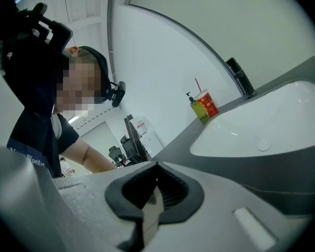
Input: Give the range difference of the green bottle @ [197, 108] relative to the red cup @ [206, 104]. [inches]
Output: about 3.5 in
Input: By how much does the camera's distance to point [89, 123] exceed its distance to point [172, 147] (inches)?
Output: about 117.2 in
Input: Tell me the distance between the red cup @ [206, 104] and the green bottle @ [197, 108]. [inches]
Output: about 3.6 in
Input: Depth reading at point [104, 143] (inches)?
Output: about 140.1 in
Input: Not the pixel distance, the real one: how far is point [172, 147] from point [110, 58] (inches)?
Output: about 88.3 in
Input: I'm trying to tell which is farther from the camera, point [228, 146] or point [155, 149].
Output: point [155, 149]
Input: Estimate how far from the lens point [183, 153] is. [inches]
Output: about 11.1 in
